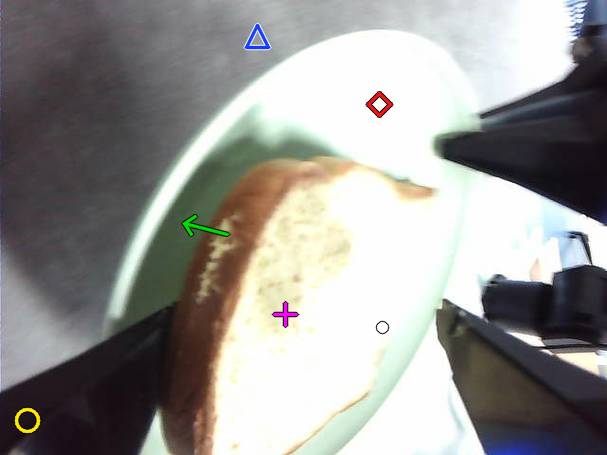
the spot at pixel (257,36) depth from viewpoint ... 0.282 m.
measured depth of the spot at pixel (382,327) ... 0.155 m.
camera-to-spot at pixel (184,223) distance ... 0.123 m.
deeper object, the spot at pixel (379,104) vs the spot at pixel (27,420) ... The spot at pixel (379,104).
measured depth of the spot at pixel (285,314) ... 0.116 m.
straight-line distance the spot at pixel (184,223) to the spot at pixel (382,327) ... 0.079 m.
